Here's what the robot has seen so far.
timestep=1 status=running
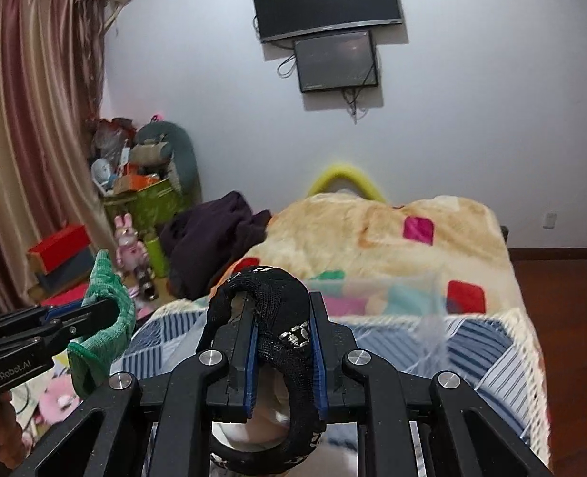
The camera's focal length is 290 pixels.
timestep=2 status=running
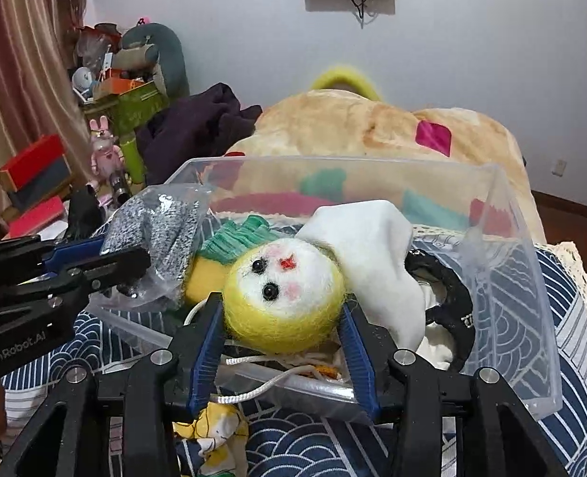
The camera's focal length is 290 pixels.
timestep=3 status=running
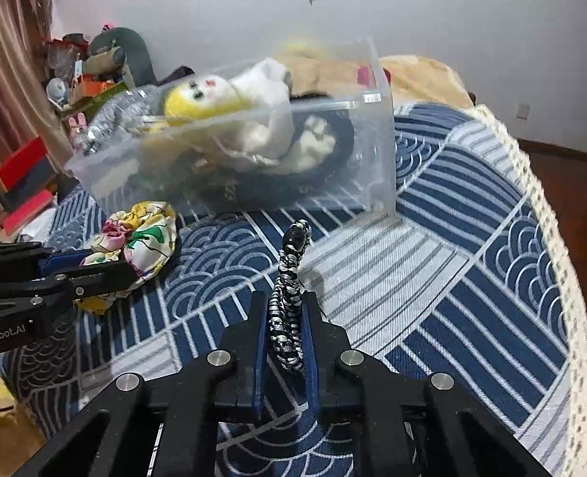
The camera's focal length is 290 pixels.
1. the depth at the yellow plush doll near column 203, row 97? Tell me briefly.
Depth: 6.0 inches.
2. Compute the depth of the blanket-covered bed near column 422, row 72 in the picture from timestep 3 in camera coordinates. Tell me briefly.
Close to 23.9 inches.
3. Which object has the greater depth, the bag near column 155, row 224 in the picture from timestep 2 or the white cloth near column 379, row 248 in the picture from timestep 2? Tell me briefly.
The bag.
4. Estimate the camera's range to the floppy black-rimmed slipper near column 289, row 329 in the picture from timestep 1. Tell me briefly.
It's 4.1 inches away.
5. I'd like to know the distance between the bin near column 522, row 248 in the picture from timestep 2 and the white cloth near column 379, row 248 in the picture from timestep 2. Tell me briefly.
roughly 3.2 inches
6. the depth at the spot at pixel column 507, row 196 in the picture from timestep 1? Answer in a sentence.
The spot at pixel column 507, row 196 in the picture from timestep 1 sits about 50.2 inches away.
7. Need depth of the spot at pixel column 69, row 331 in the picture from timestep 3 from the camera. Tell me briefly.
Around 6.2 inches.
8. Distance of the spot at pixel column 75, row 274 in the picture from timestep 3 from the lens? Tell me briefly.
I'd estimate 5.0 inches.
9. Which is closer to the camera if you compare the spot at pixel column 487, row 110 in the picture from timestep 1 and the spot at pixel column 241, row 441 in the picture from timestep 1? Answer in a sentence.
The spot at pixel column 241, row 441 in the picture from timestep 1 is nearer the lens.
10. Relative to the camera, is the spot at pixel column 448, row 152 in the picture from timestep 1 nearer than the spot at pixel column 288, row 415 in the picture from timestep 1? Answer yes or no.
no
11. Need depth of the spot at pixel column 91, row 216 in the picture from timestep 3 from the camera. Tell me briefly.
Roughly 10.3 inches from the viewpoint.
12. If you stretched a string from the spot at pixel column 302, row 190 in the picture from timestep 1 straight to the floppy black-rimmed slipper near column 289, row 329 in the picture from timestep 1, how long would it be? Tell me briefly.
It comes to 62.4 inches.
